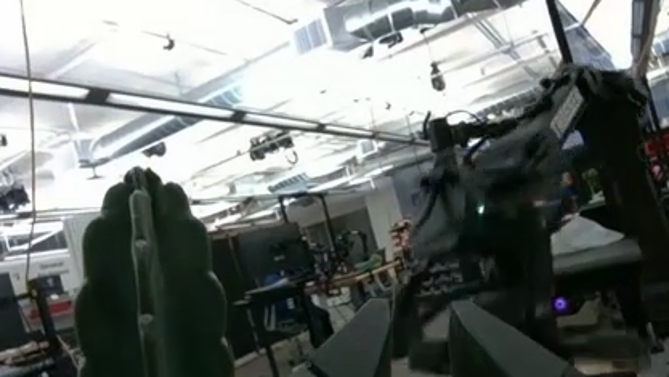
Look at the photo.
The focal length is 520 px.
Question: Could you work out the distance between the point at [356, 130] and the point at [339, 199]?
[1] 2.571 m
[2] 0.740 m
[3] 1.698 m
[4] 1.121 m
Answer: [2]

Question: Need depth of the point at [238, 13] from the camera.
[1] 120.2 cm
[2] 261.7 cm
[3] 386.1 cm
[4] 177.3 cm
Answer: [3]

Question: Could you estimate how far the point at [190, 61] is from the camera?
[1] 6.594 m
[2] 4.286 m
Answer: [2]

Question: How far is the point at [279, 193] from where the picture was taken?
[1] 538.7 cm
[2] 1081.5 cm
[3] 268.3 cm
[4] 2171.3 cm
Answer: [1]

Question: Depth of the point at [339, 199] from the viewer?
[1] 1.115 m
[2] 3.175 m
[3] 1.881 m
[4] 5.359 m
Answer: [4]

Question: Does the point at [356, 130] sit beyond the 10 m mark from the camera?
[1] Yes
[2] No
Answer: [2]

